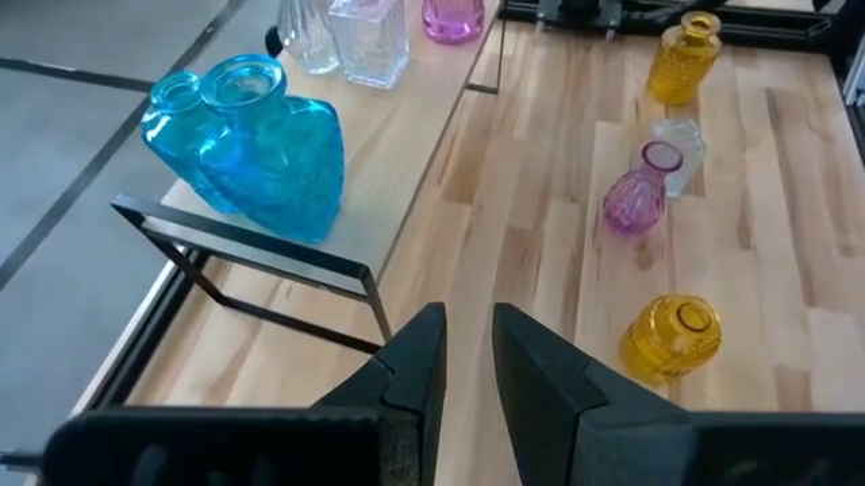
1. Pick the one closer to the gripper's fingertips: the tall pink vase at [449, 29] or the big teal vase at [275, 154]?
big teal vase
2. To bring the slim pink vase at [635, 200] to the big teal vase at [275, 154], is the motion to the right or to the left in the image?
left
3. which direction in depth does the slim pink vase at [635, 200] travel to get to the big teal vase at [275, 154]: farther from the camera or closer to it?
closer
